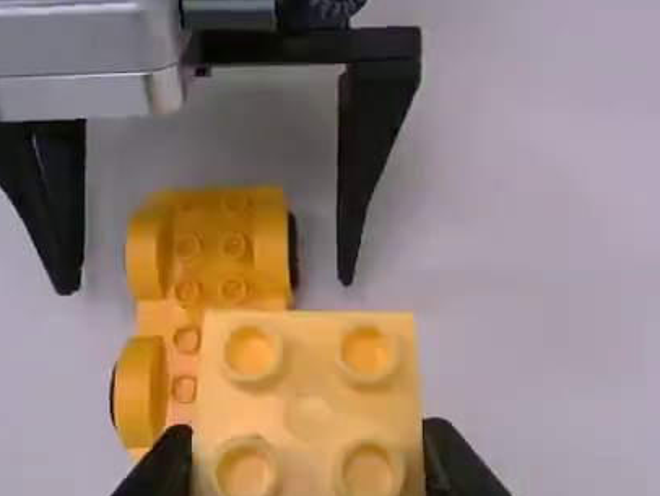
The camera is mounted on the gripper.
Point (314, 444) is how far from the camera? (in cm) approx. 8.9 centimetres
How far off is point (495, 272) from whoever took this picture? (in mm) approx. 241 millimetres
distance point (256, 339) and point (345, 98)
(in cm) approx. 11.8 centimetres
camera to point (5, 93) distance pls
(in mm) approx. 129 millimetres
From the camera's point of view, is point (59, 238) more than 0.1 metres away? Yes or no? yes
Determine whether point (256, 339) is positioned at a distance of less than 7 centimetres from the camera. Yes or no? no
